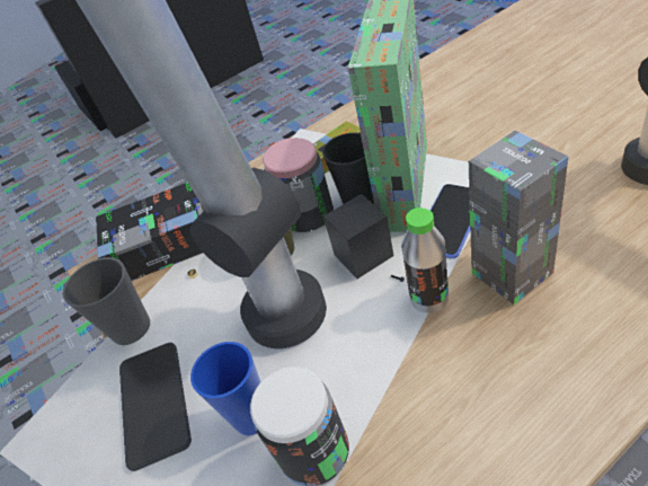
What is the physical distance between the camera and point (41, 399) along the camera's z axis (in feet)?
5.618

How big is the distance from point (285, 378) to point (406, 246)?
20.7cm

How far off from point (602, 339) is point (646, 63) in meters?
0.350

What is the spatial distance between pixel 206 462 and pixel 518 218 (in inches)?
17.20

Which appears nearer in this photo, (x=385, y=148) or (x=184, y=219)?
(x=385, y=148)

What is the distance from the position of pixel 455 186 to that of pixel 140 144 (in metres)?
2.074

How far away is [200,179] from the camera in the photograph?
555mm

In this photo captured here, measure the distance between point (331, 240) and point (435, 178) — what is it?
218mm

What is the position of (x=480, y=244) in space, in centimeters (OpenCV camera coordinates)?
(19.2, 0.1, 67.4)

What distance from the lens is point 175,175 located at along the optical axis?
7.788ft

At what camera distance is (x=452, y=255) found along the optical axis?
0.754 m

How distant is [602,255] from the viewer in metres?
0.711

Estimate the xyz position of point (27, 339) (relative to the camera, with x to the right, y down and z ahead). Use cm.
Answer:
(-97.9, 32.1, 189.5)

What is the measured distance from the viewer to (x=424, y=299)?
0.688 meters

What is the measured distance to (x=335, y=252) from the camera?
2.609 feet

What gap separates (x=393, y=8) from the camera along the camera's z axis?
2.338 ft

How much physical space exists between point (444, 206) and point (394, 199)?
0.315 feet

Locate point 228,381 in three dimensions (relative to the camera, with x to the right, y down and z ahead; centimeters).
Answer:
(-10.8, 15.8, 64.2)

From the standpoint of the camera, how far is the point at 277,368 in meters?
0.699
